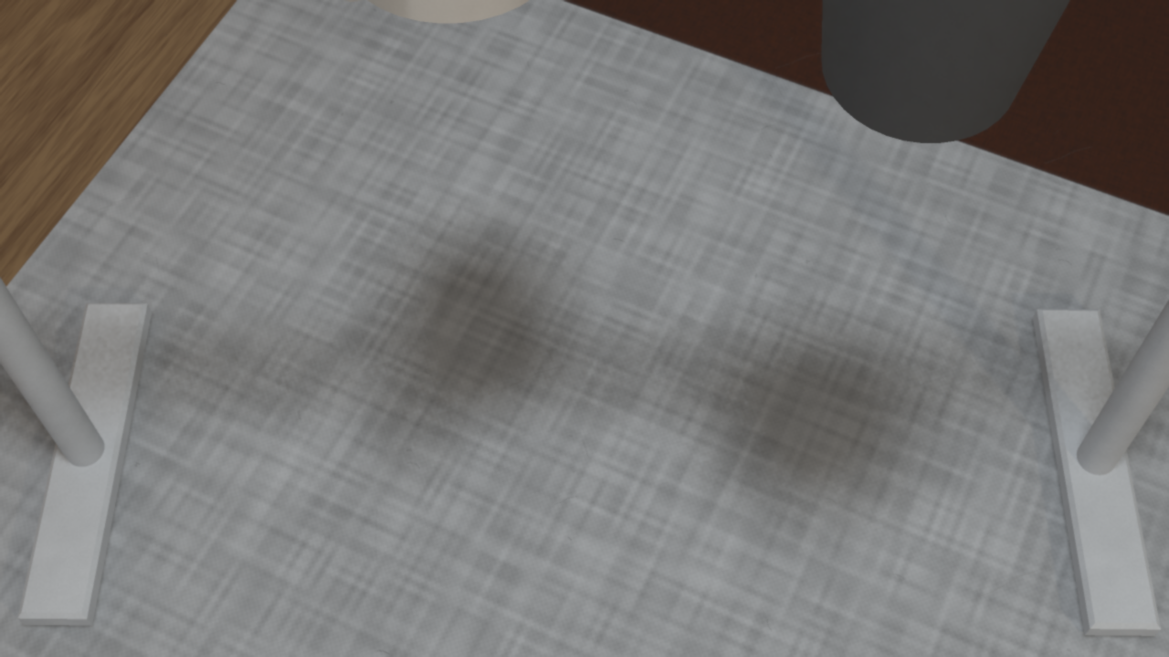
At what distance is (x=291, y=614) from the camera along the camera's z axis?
656 millimetres

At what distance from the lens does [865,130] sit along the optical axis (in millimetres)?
790

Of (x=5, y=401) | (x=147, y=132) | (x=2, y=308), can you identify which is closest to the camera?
(x=2, y=308)

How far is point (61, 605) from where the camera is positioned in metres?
0.647

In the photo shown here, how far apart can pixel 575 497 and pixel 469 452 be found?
5.4 cm

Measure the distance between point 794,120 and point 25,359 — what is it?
1.330ft

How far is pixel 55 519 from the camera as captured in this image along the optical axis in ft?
2.189

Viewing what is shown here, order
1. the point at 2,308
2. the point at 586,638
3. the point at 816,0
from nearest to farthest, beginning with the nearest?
the point at 2,308 < the point at 586,638 < the point at 816,0

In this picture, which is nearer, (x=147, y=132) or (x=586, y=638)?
(x=586, y=638)

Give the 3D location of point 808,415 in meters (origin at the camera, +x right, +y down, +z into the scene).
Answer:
(0.105, 0.041, 0.704)

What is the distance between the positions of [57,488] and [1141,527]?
483 millimetres

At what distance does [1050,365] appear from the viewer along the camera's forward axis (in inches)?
27.68

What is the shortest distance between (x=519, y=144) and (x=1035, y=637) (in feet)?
1.158

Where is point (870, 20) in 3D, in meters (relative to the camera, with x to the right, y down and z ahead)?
(0.072, -0.077, 0.378)

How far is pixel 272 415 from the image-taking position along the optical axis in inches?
27.82

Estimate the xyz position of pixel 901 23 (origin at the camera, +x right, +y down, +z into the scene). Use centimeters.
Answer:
(7.8, -7.5, 37.1)

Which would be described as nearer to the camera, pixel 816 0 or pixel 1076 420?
pixel 1076 420

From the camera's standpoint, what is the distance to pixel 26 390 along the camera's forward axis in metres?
0.618

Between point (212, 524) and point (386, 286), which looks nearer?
point (212, 524)

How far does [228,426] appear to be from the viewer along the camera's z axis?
2.309ft

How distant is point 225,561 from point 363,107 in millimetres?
262

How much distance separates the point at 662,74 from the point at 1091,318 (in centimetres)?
25.8

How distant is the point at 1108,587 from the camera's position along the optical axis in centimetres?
64.6
